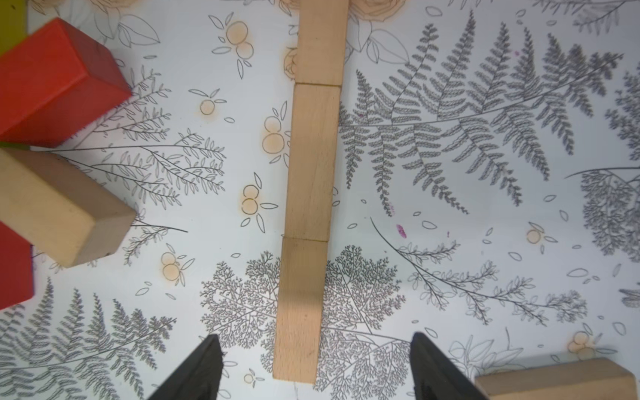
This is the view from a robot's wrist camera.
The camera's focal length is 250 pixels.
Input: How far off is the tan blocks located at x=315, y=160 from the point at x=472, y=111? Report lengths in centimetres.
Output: Somewhere around 9.2 centimetres.
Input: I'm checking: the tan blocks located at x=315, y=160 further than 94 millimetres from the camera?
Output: yes
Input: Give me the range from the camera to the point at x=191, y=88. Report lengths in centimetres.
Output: 14.4 centimetres.
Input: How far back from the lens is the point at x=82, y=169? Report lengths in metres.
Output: The depth is 0.147 metres.
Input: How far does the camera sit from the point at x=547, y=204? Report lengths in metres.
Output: That's 0.146 metres.
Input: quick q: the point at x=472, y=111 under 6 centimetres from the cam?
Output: no
